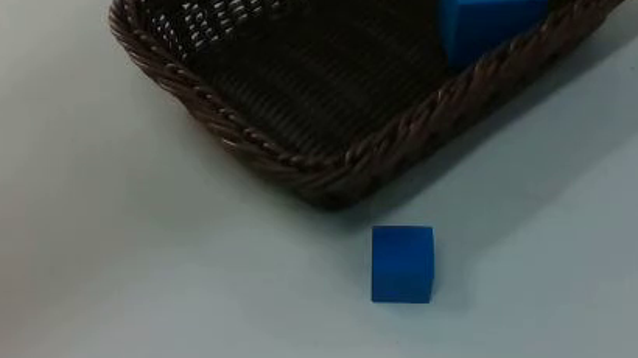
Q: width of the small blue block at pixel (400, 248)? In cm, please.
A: 2.8 cm
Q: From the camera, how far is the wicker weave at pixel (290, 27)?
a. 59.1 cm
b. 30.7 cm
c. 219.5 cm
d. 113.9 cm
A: a
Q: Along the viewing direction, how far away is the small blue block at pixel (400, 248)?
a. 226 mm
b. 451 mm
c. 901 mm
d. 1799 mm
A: b
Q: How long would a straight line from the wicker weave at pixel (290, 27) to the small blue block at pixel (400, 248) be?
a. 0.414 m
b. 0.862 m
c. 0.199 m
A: c
